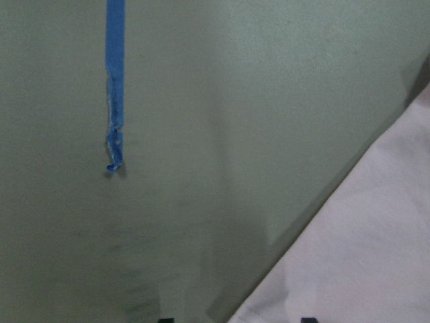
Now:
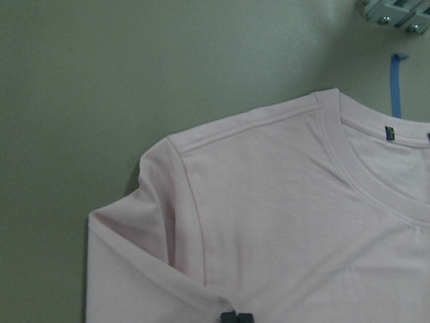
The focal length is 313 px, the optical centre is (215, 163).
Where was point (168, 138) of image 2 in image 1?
out of view
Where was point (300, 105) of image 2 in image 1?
out of view
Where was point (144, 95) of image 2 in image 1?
out of view
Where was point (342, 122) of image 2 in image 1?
out of view
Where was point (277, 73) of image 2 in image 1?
out of view
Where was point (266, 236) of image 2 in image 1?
out of view
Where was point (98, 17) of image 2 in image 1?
out of view
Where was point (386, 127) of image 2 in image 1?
out of view
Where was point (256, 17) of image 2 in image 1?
out of view
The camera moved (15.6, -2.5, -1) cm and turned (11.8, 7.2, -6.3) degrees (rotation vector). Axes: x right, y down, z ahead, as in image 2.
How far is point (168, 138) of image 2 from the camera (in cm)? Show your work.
Match in image 1: out of view, so can't triangulate
Depth ~ 23.2 cm
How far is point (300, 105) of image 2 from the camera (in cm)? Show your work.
Match in image 1: out of view, so can't triangulate
Depth ~ 26.6 cm
